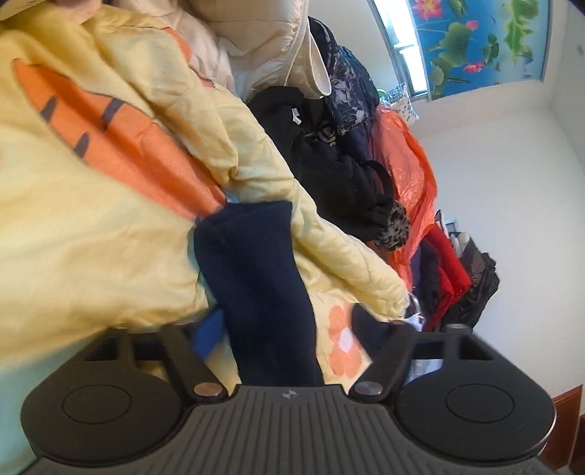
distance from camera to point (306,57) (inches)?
9.7

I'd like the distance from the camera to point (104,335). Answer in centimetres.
7.8

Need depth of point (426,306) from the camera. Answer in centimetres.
138.9

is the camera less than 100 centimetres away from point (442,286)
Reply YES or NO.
NO

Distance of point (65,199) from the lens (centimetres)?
7.4

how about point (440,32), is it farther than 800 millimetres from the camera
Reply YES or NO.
YES

